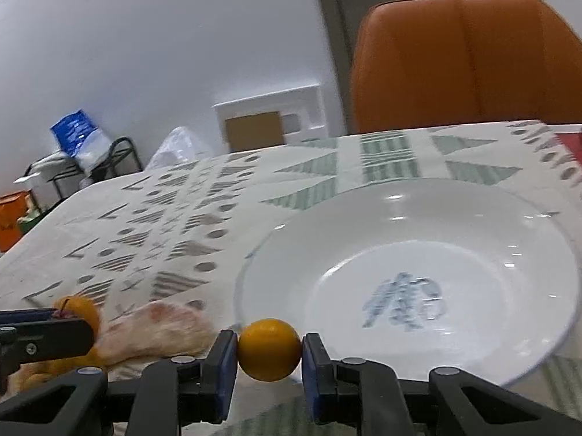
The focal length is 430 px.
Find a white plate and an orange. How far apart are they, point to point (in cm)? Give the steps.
White plate: at (415, 277), depth ≈ 27.6 cm
Orange: at (267, 345), depth ≈ 12.7 cm
Difference in the image plane ≈ 9.7 cm
Depth difference = 27.6 − 12.7 = 14.9 cm
Distance = √(difference in the image plane² + depth difference²) = √(9.7² + 14.9²) = 17.8 cm
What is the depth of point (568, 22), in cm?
109.7
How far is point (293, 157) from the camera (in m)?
0.517
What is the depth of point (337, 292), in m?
0.284
